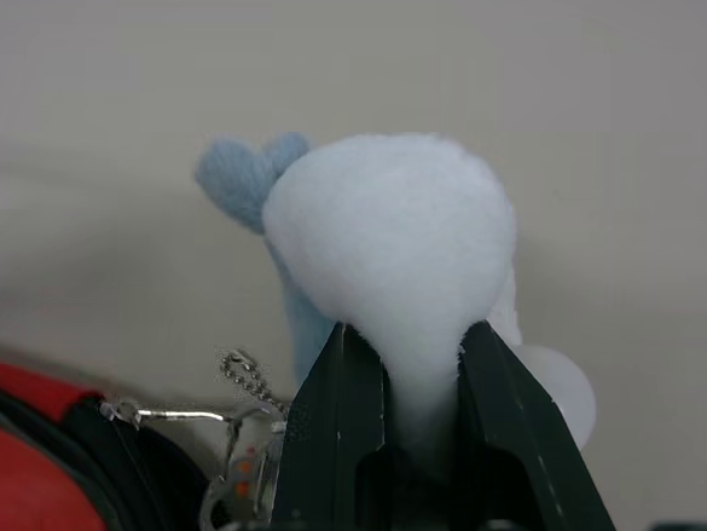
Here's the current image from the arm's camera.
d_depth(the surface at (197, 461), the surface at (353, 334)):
6.0 cm
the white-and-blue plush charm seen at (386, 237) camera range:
7.1 cm
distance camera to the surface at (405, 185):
7.4 cm
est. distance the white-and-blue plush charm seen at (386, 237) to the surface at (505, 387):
2.6 cm
